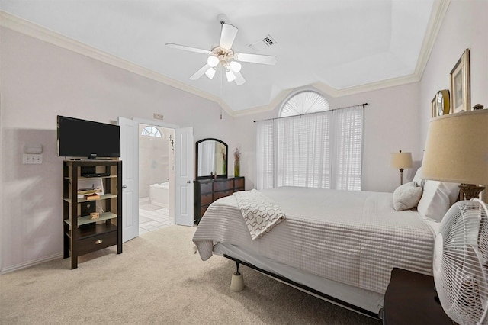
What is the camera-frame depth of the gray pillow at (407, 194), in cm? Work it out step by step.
Opposite edges: (392, 195), (421, 195)
Actual size across the line of sight ~ 25.5 cm
Size in pixels = 421 - 392 = 29 px
Focal length ~ 200 px
Depth = focal length * actual size / size in pixels = 200 * 25.5 / 29 = 175.9 cm
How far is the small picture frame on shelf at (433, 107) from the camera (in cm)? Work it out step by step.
Opposite edges: (435, 94), (435, 116)
Actual size across the line of sight ~ 24.9 cm
Size in pixels = 116 - 94 = 22 px
Depth = focal length * actual size / size in pixels = 200 * 24.9 / 22 = 226.4 cm
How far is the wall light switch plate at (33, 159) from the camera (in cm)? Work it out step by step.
Opposite edges: (22, 159), (43, 159)
Actual size across the line of sight ~ 24.5 cm
Size in pixels = 43 - 22 = 21 px
Depth = focal length * actual size / size in pixels = 200 * 24.5 / 21 = 233.3 cm
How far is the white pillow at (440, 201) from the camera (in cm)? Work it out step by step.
Opposite edges: (443, 182), (432, 221)
Actual size across the line of sight ~ 27.4 cm
Size in pixels = sqrt((443 - 432)**2 + (221 - 182)**2) = 41 px
Depth = focal length * actual size / size in pixels = 200 * 27.4 / 41 = 133.7 cm
